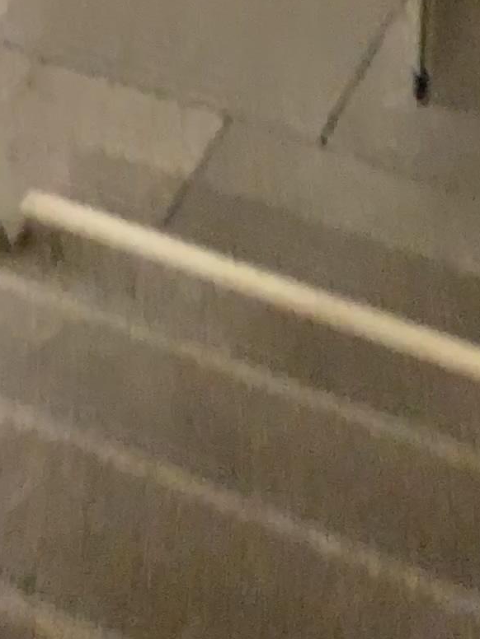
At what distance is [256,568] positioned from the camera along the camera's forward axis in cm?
183

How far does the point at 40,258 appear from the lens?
101 inches

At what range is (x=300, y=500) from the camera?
6.76 ft

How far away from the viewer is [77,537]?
6.16 feet

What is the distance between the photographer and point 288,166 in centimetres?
284

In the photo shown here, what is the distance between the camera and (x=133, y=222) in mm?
2719

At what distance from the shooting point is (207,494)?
1916 mm

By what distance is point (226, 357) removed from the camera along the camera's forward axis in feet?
7.52

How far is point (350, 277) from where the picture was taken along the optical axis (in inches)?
104
